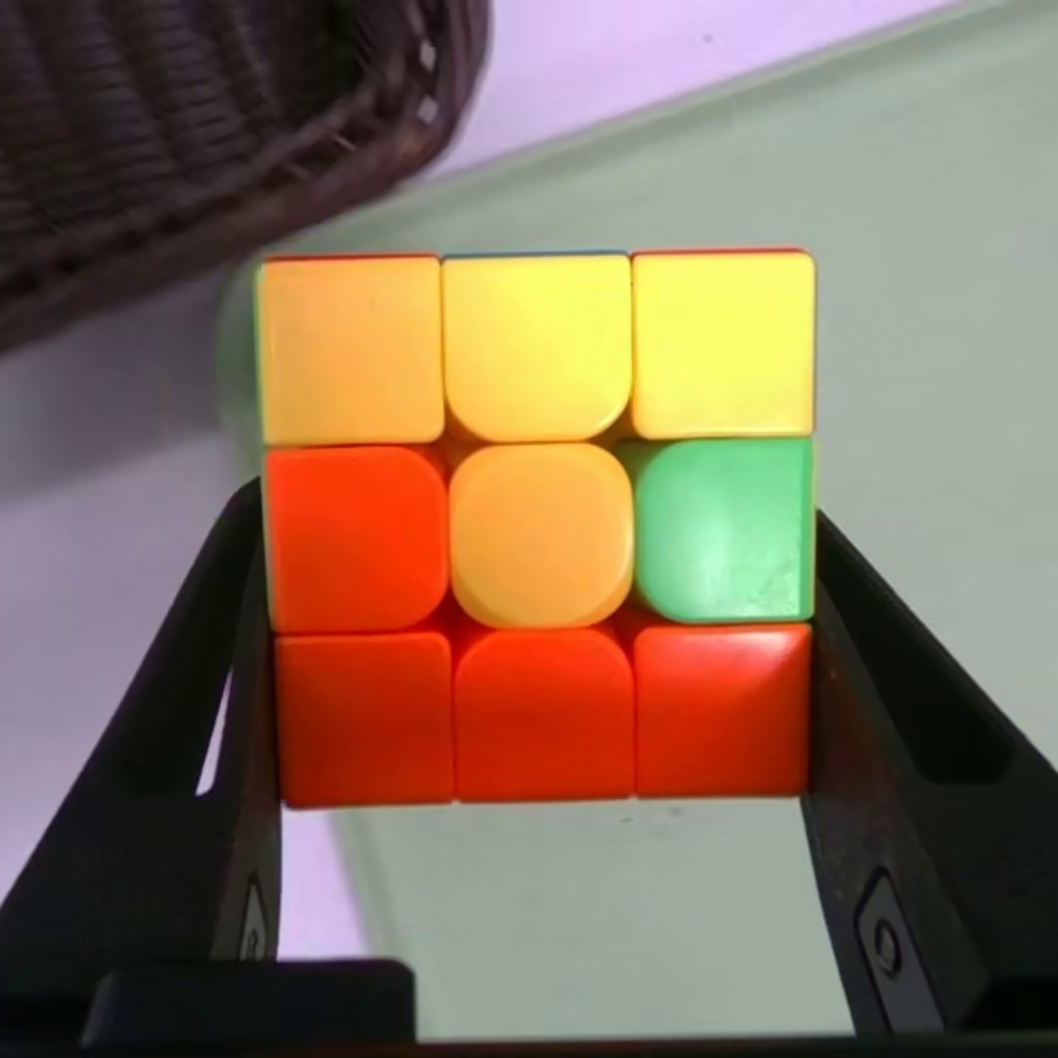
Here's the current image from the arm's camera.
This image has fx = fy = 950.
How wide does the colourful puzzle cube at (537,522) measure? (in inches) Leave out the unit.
2.4
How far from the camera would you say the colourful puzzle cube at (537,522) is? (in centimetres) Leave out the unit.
10.7
